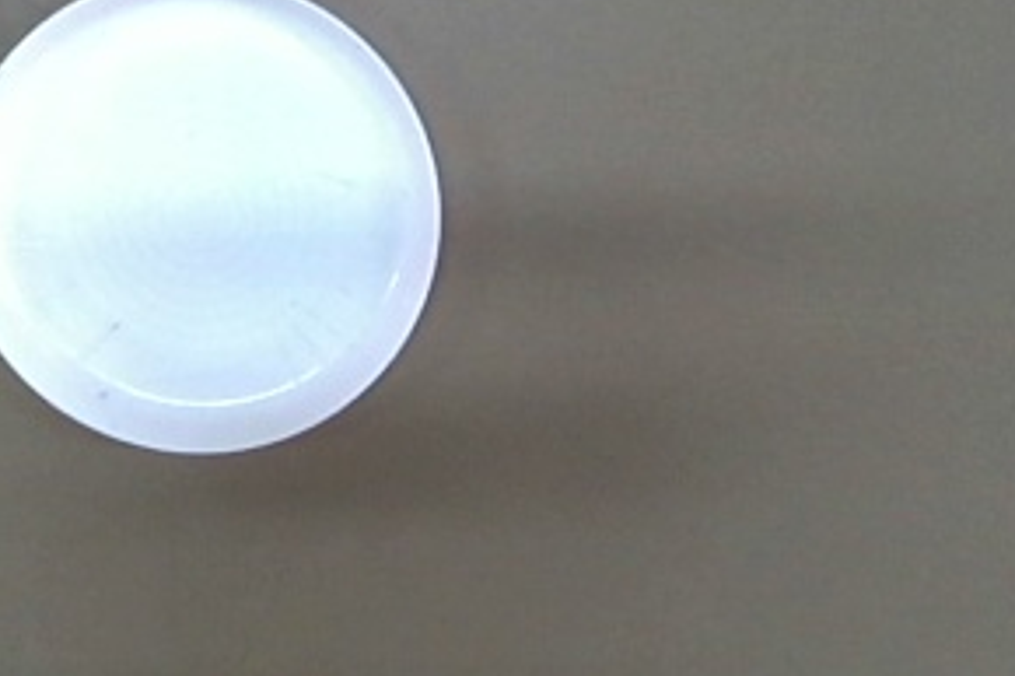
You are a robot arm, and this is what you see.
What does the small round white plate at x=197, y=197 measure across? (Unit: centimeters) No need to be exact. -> 18 cm
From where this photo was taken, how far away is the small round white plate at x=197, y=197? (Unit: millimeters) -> 533 mm
